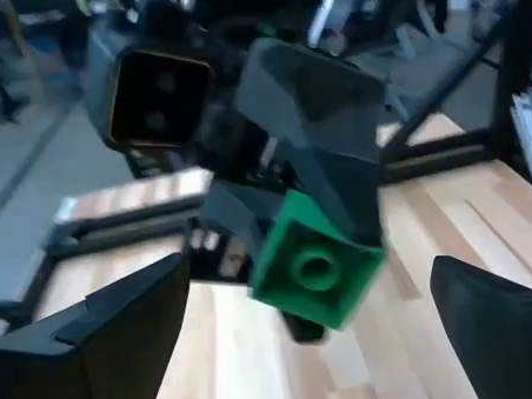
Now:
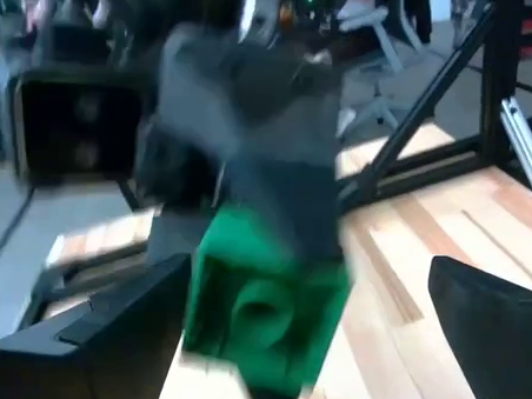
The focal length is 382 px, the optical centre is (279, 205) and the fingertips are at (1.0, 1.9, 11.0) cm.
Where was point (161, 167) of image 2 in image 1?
[223, 143]
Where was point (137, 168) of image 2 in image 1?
[197, 142]
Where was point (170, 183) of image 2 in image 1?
[223, 158]
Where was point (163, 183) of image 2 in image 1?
[217, 157]
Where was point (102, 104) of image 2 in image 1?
[178, 77]
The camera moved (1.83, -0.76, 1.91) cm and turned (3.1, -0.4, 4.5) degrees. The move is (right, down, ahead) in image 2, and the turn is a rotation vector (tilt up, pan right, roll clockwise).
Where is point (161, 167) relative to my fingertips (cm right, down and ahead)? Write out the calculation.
In image 1: (223, 143)
Lens distortion: small
Without the rotation = (223, 143) rotated by (-3.1, 0.4, -4.5) degrees = (222, 169)
Parallax in x = 222 - 161 = 61 px
Pixels from centre = 222 - 279 = -57 px
Depth = (focal length * move right - pixels from centre * move ahead) / parallax = (382 * 1.83 - (-57) * 1.91) / 61 = (699.06 - (-108.87)) / 61 = 807.93 / 61 = 13.2 cm
Right of the camera = (x - centre x) * depth / focal length = (161 - 279) * 13.2 / 382 = -4.1 cm
Down from the camera = (y - centre y) * depth / focal length = (167 - 205) * 13.2 / 382 = -1.3 cm
From the fingertips = (right, down, depth) - fingertips = (-4.1, -1.3, 13.2) - (1.0, 1.9, 11.0) = (-5.1, -3.2, 2.2) cm
Between the fingers? no
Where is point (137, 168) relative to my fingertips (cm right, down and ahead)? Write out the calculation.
In image 1: (197, 142)
Lens distortion: small
Without the rotation = (197, 142) rotated by (-3.1, 0.4, -4.5) degrees = (197, 170)
Parallax in x = 197 - 137 = 60 px
Pixels from centre = 197 - 279 = -82 px
Depth = (focal length * move right - pixels from centre * move ahead) / parallax = (382 * 1.83 - (-82) * 1.91) / 60 = (699.06 - (-156.62)) / 60 = 855.68 / 60 = 14.3 cm
Right of the camera = (x - centre x) * depth / focal length = (137 - 279) * 14.3 / 382 = -5.3 cm
Down from the camera = (y - centre y) * depth / focal length = (168 - 205) * 14.3 / 382 = -1.4 cm
From the fingertips = (right, down, depth) - fingertips = (-5.3, -1.4, 14.3) - (1.0, 1.9, 11.0) = (-6.3, -3.3, 3.3) cm
Between the fingers? no
